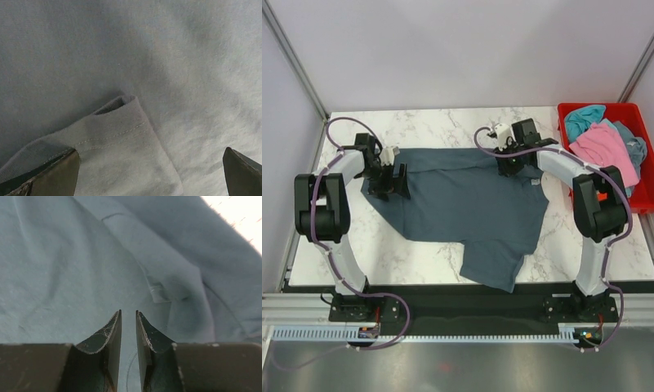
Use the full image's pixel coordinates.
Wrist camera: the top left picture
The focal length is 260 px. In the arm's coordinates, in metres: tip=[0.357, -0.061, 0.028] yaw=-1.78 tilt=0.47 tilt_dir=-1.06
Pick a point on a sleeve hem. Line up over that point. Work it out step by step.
Sleeve hem: pixel (116, 132)
Spot straight below the gripper: (139, 139)
Gap right in the picture: about -0.016 m
Gap up in the picture: about 0.011 m
Picture right, in the arm's axes = (cos(yaw), sin(yaw)) = (cos(-1.78), sin(-1.78)) = (-0.208, -0.978)
Picture up, in the arm's axes = (-sin(yaw), cos(yaw)) = (0.978, -0.208)
Move = gap right * picture right + gap up * picture up = -0.016 * (-0.208, -0.978) + 0.011 * (0.978, -0.208) = (0.014, 0.013) m
Target = tip + move = (0.357, -0.061) + (0.014, 0.013) = (0.371, -0.048) m
Distance to move = sqrt(0.014^2 + 0.013^2) = 0.019 m
Already lined up (within 0.02 m)? 0.019 < 0.02, so yes
